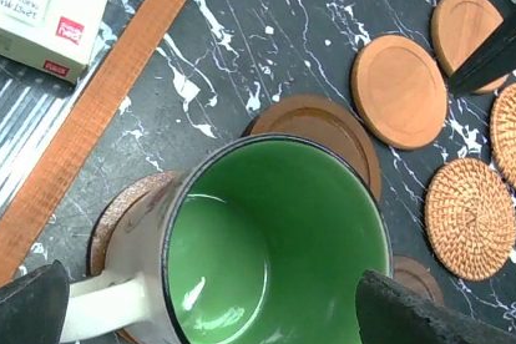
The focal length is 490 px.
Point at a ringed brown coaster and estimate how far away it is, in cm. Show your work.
Position in the image: (469, 211)
Endpoints: (471, 158), (471, 279)
Size in the image = 279 − 158 = 121 px
True size ≈ 9.8 cm
Depth = focal length × true size / size in the image = 490 × 9.8 / 121 = 39.7 cm
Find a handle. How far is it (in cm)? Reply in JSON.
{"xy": [104, 304], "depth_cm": 17.2}
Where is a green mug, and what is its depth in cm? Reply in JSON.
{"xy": [237, 266], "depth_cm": 28.1}
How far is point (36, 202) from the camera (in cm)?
24.4
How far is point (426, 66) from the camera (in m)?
0.385
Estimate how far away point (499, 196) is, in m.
0.402
